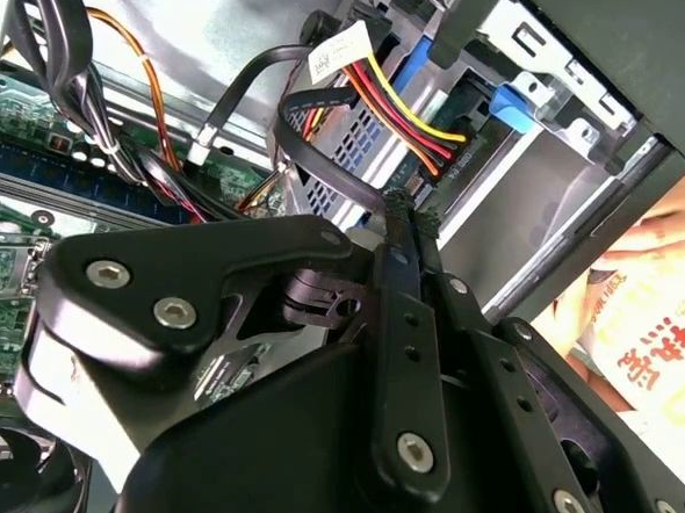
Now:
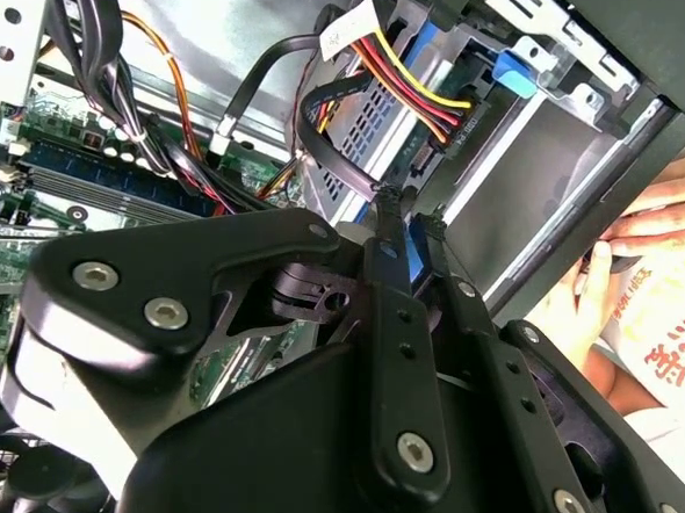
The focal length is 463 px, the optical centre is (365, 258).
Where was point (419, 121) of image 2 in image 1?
[410, 151]
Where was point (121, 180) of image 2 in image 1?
[91, 186]
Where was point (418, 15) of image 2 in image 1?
[412, 33]
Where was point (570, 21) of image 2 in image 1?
[573, 61]
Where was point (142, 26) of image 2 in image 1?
[115, 24]
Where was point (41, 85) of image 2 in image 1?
[2, 83]
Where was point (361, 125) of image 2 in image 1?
[348, 146]
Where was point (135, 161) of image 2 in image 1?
[106, 167]
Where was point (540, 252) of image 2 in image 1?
[527, 282]
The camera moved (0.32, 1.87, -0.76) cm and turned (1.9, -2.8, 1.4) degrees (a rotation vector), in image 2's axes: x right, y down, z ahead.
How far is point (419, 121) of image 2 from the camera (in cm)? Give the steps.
Match in image 1: (410, 151)
Lens distortion: small
With the camera's turn undone = (410, 151) rotated by (-1.9, 2.8, -1.4) degrees = (430, 165)
Disparity in y = 165 − 121 = 44 px
Pixels from centre = 165 − 258 = -93 px
Depth = (focal length × move down − pixels from centre × move ahead) ÷ disparity = (463 × 1.87 − (-93) × (-0.76)) ÷ 44 = (865.81 − 70.68) ÷ 44 = 795.13 ÷ 44 = 18.1 cm
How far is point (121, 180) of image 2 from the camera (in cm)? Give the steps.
Match in image 1: (91, 186)
Lens distortion: small
With the camera's turn undone = (91, 186) rotated by (-1.9, 2.8, -1.4) degrees = (120, 210)
Disparity in y = 210 − 180 = 30 px
Pixels from centre = 210 − 258 = -48 px
Depth = (focal length × move down − pixels from centre × move ahead) ÷ disparity = (463 × 1.87 − (-48) × (-0.76)) ÷ 30 = (865.81 − 36.48) ÷ 30 = 829.33 ÷ 30 = 27.6 cm
